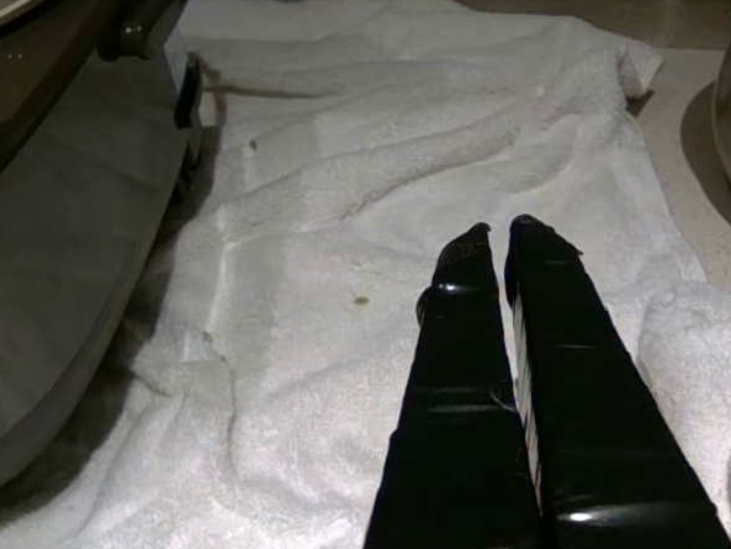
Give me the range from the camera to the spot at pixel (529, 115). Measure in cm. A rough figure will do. 52 centimetres.
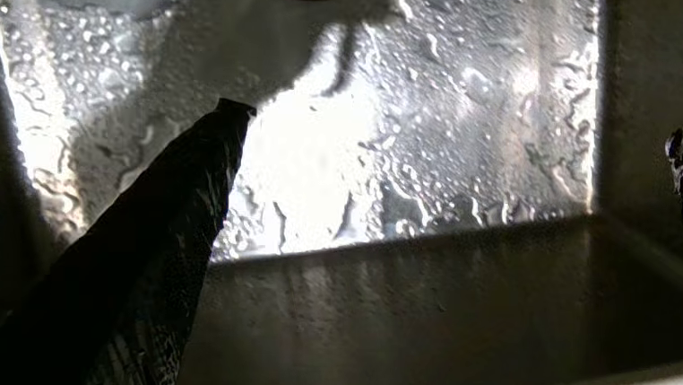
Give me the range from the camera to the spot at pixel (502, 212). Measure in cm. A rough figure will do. 51 centimetres.
